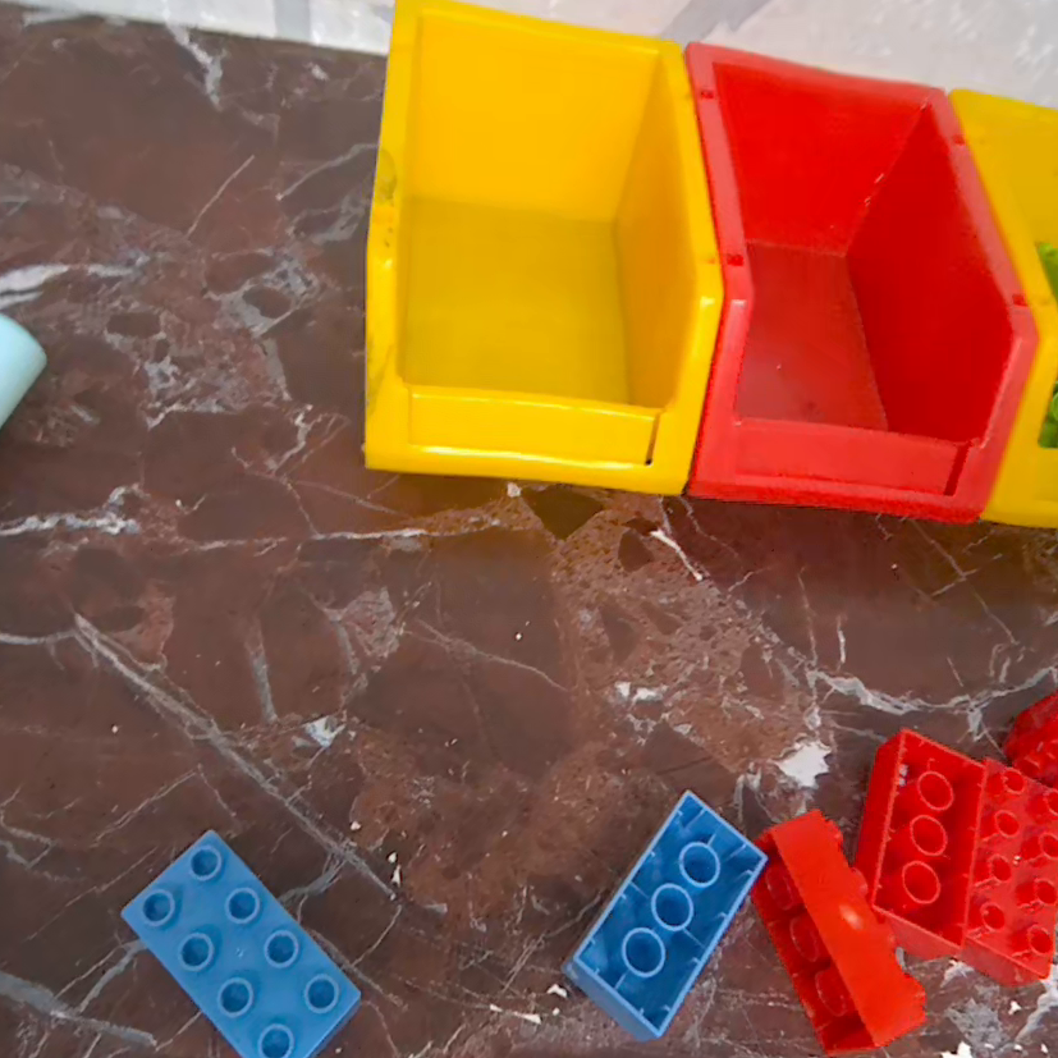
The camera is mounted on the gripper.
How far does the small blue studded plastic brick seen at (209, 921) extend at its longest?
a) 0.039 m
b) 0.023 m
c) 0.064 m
c) 0.064 m
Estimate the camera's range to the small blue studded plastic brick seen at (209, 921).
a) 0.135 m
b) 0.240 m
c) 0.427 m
b) 0.240 m
